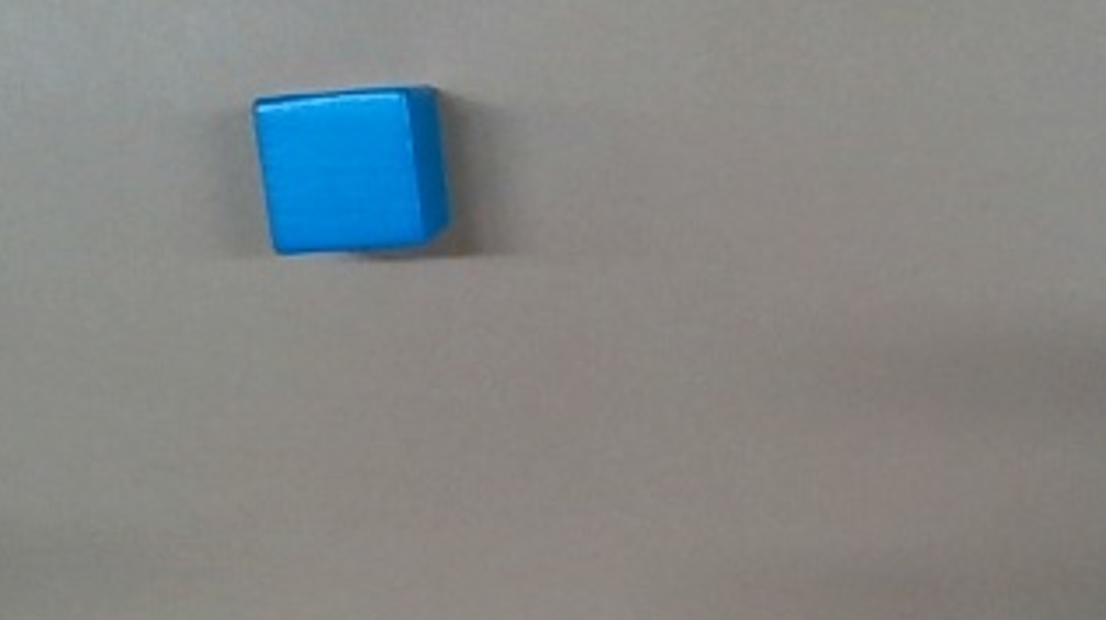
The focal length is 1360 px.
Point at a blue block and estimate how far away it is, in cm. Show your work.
Pixel: (351, 166)
Opposite edges: (346, 88), (363, 252)
Size in pixels = √((363 - 346)² + (252 - 88)²) = 165 px
Actual size ≈ 5.1 cm
Depth = focal length × actual size / size in pixels = 1360 × 5.1 / 165 = 42.0 cm
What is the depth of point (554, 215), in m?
0.479
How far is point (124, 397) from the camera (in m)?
0.499
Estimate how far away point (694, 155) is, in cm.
47.2
